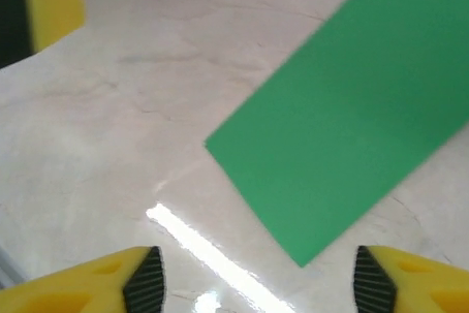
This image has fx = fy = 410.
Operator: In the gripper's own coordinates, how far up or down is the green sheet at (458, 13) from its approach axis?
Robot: 26 mm up
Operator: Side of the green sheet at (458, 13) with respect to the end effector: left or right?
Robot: Right
